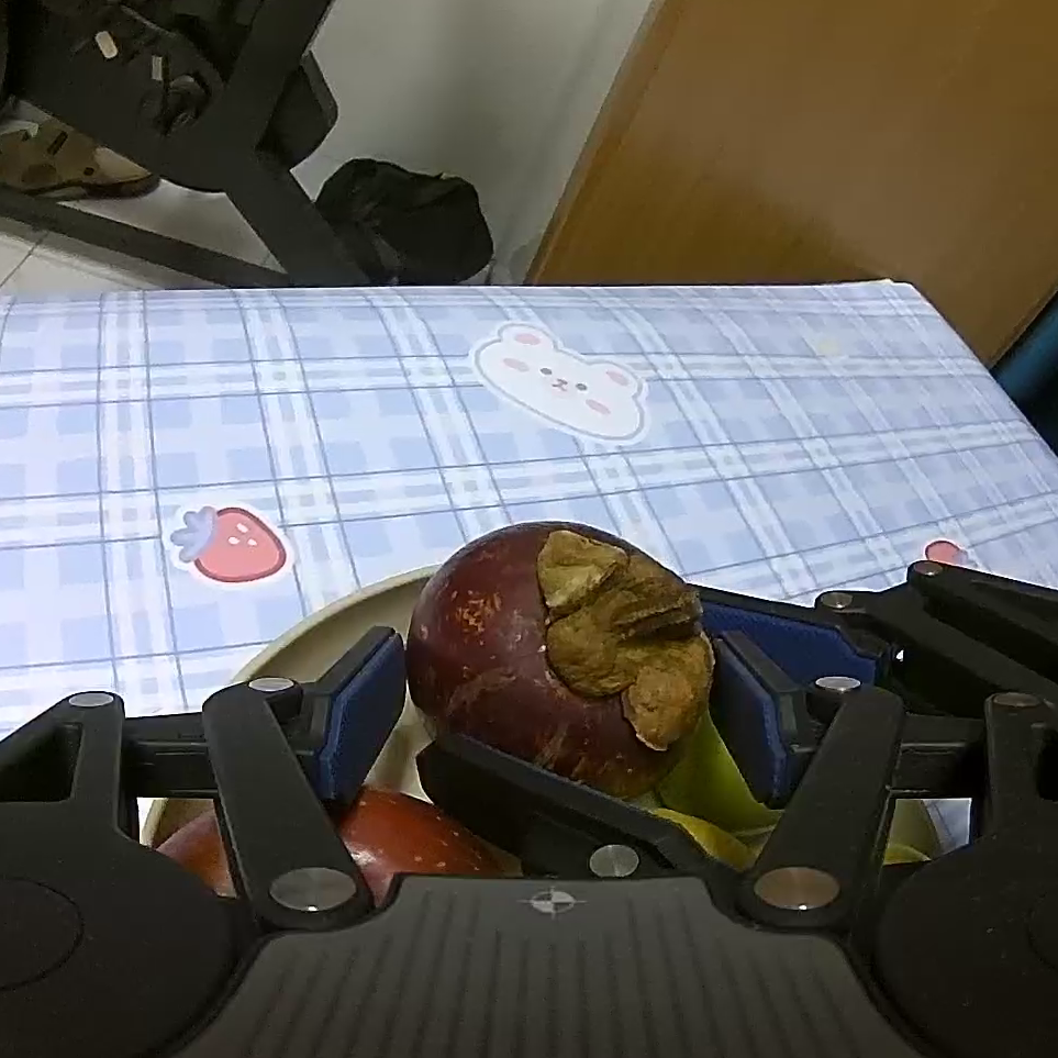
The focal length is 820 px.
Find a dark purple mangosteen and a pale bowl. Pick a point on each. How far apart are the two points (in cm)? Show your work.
Dark purple mangosteen: at (537, 645), depth ≈ 13.2 cm
Pale bowl: at (340, 612), depth ≈ 17.2 cm
Gap in the image plane ≈ 4.4 cm
Depth gap = 17.2 - 13.2 = 4.0 cm
Total distance = sqrt(gap in the image plane^2 + depth gap^2) = sqrt(4.4^2 + 4.0^2) = 5.9 cm
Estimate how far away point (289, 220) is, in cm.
85.1
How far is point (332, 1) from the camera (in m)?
0.675
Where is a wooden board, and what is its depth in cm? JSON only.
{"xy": [955, 19], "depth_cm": 35.5}
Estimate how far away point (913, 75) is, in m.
0.383
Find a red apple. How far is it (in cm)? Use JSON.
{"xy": [394, 832], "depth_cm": 10.6}
